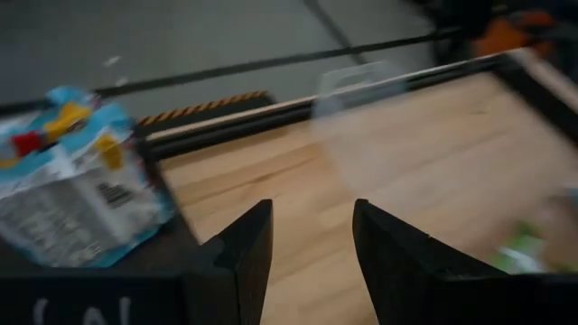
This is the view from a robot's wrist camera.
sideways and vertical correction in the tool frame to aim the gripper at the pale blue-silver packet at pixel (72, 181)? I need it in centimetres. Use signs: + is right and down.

[-16.7, 2.5]

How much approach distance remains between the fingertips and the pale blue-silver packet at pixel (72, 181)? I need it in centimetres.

9.4

